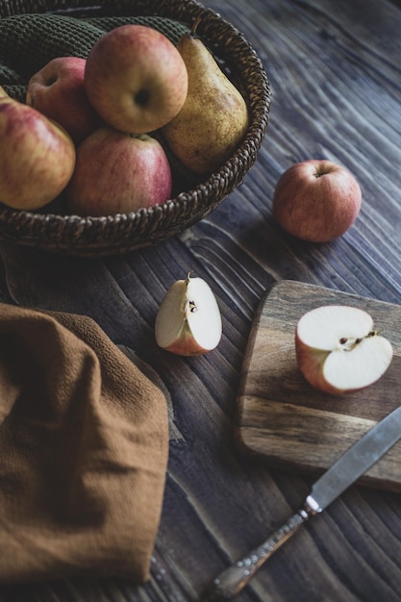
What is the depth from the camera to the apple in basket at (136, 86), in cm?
64.3
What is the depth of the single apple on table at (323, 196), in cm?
78.6
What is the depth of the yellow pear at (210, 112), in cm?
72.9
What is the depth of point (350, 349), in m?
0.642
